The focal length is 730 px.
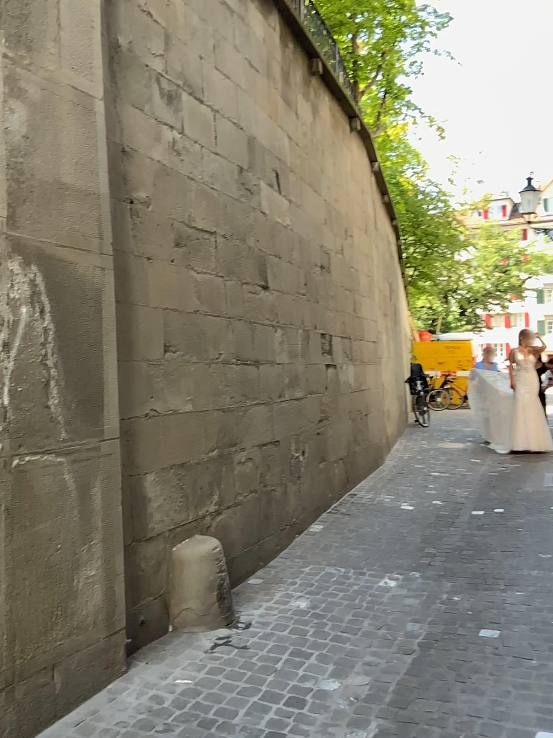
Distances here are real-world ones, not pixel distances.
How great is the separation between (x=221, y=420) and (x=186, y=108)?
78.8 inches

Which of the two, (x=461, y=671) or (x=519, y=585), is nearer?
(x=461, y=671)

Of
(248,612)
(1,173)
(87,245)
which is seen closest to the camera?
(1,173)

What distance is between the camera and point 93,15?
3489mm

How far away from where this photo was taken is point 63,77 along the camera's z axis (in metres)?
3.28

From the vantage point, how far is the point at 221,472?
4761 millimetres

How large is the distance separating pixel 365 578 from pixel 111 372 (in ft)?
7.66

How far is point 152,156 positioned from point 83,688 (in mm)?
2758

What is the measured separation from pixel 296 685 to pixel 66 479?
1409mm

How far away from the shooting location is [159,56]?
168 inches

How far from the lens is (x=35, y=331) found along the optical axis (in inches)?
122

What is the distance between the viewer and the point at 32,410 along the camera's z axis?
3072 millimetres

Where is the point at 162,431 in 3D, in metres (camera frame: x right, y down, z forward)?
(-0.64, 0.35, 4.14)

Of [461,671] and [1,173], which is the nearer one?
[1,173]

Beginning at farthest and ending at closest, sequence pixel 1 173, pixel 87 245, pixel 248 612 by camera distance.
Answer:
pixel 248 612 > pixel 87 245 > pixel 1 173

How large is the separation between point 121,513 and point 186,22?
10.2 ft

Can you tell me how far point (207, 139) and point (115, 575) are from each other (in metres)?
2.83

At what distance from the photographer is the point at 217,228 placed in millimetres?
4872

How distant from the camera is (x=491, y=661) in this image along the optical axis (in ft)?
11.7

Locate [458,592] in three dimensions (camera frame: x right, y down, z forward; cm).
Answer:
(110, 135, 450)

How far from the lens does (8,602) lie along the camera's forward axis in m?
2.93

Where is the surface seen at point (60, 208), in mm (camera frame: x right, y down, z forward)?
(-967, -718, 3244)
